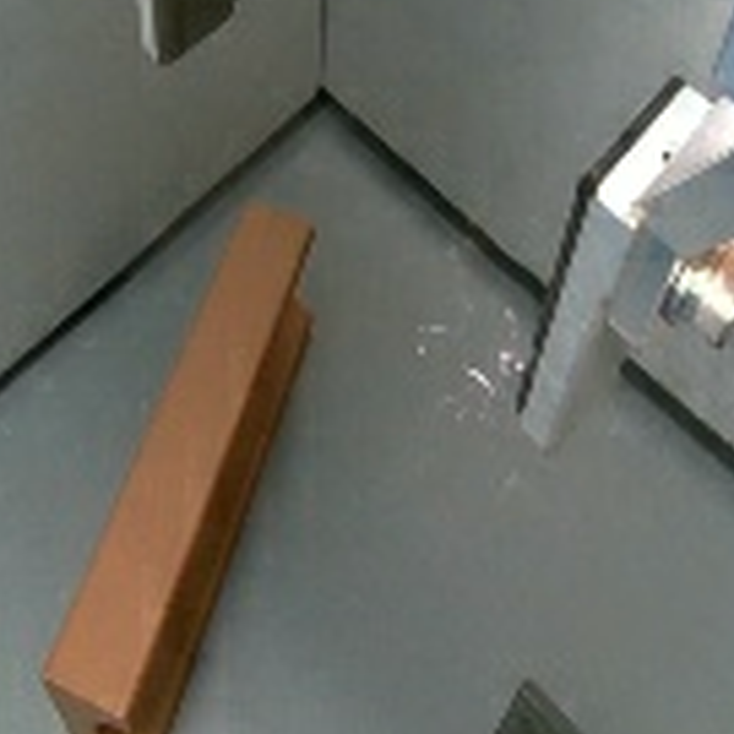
[request] how far is the spot at (x=535, y=138) from the spot at (x=698, y=62) in real life
Answer in metres. Tell me briefly.
[reply] The spot at (x=698, y=62) and the spot at (x=535, y=138) sit about 0.065 m from each other.
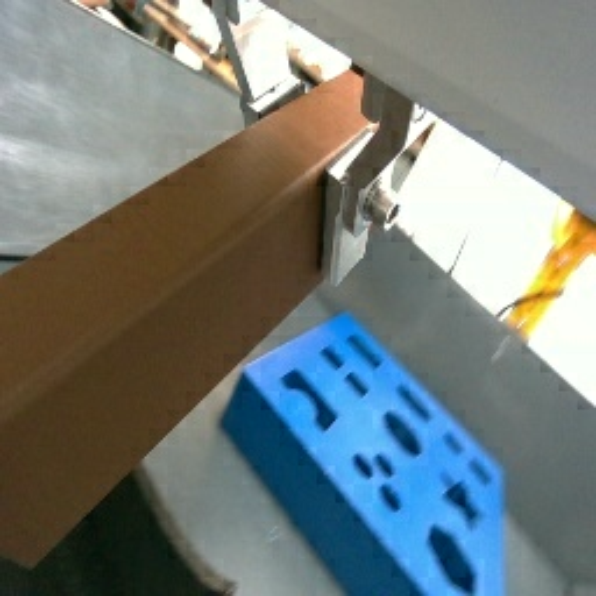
[request] how far is the spot at (x=236, y=545) from the spot at (x=571, y=469) in real life
Answer in metres. Tell me briefly.
[reply] The spot at (x=571, y=469) and the spot at (x=236, y=545) sit about 0.415 m from each other.
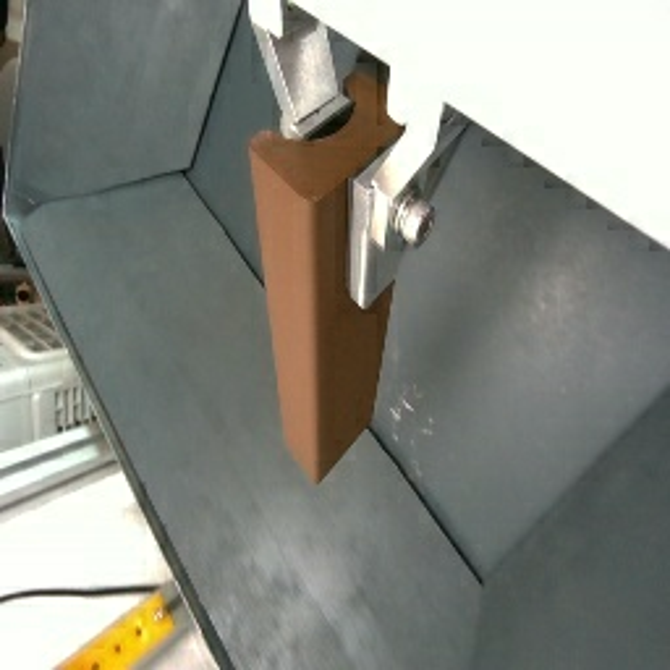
[request] how far is the spot at (x=304, y=263) from the spot at (x=105, y=181) in real life
Answer in metres. Tell me briefly.
[reply] The spot at (x=105, y=181) and the spot at (x=304, y=263) sit about 0.520 m from each other.
